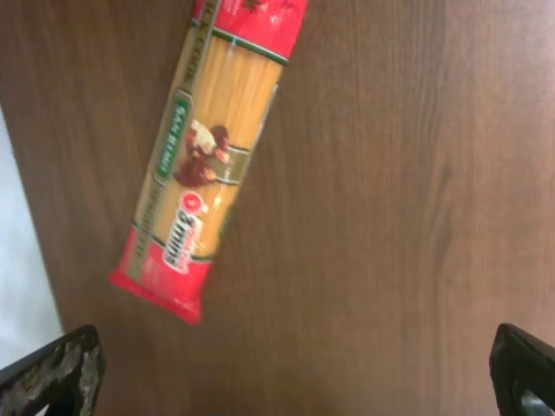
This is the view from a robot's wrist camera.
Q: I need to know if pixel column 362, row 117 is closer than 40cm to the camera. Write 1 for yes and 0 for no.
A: 1
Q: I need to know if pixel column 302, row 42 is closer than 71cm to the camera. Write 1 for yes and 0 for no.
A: 1
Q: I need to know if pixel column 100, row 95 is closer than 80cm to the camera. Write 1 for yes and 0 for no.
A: 1
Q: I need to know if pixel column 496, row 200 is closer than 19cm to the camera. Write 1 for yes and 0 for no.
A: 0
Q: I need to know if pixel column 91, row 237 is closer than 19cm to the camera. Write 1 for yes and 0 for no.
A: 0
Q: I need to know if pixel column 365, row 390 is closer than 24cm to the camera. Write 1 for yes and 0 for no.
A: 0
